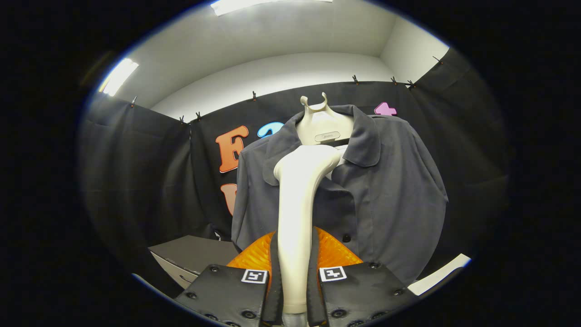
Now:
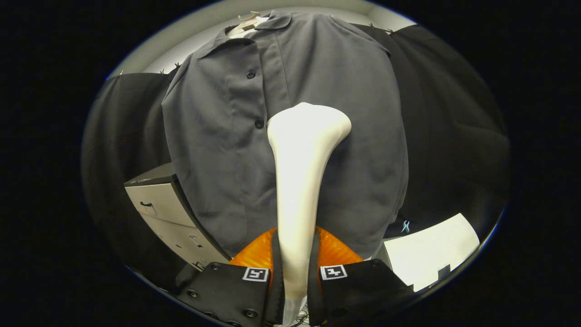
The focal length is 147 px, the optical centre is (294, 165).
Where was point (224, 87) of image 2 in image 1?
hidden
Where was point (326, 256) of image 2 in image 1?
on the gripper
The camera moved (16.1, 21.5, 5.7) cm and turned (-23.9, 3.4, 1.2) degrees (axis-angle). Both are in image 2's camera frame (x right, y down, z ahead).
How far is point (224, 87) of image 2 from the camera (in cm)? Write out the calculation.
In image 1: hidden, so can't triangulate
Depth ≈ 20.5 cm
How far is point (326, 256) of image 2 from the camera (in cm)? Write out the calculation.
In image 1: it moves with the camera, so can't triangulate
Depth ≈ 8.3 cm
